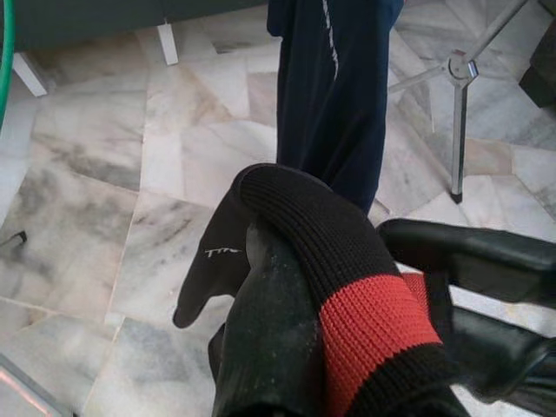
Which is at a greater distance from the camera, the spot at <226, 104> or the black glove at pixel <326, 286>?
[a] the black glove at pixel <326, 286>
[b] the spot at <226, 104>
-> [b] the spot at <226, 104>
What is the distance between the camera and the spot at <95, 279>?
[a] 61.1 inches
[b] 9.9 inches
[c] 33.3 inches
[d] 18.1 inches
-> [c] 33.3 inches
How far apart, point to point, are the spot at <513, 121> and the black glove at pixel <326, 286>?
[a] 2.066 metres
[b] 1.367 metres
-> [b] 1.367 metres
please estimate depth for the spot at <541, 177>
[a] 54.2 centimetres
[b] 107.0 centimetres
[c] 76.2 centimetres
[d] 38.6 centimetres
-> [b] 107.0 centimetres
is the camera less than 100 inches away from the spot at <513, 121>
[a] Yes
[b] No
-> [a] Yes
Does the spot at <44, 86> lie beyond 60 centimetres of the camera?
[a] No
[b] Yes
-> [b] Yes
